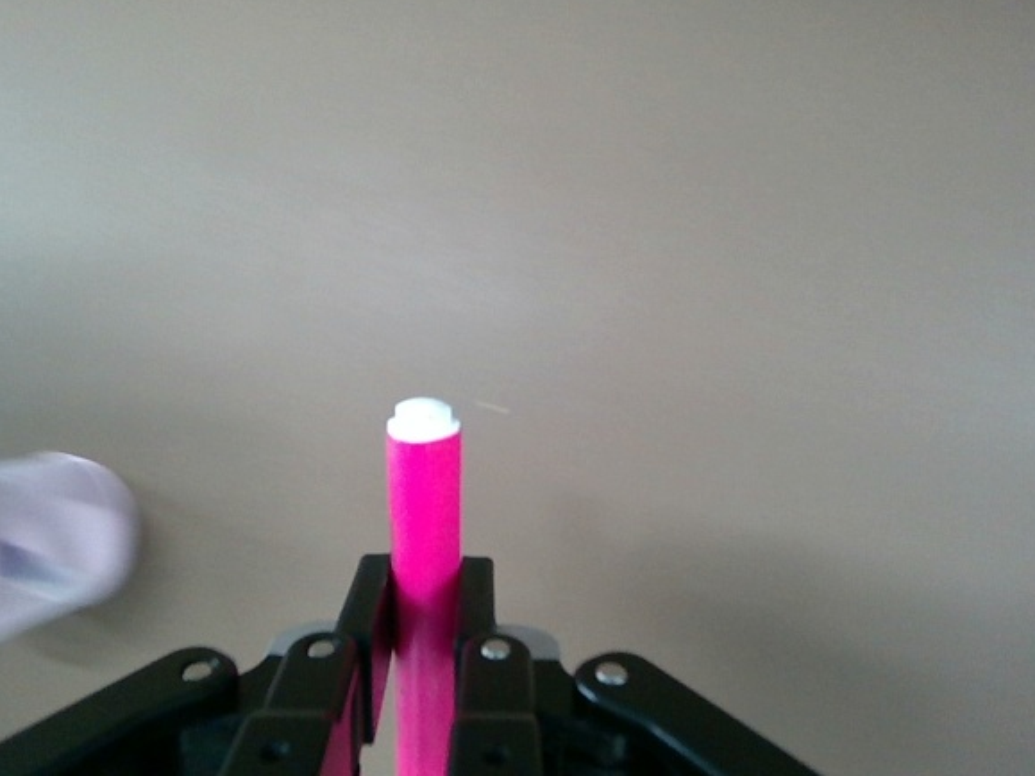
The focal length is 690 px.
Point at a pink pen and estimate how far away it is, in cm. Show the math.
Position in the image: (422, 449)
Endpoints: (395, 586), (456, 586)
Apparent span = 456 - 395 = 61 px
True span ~ 1.2 cm
Depth = focal length * true span / apparent span = 690 * 1.2 / 61 = 13.6 cm
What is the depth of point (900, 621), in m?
0.30
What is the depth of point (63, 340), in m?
0.40
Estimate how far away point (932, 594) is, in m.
0.30
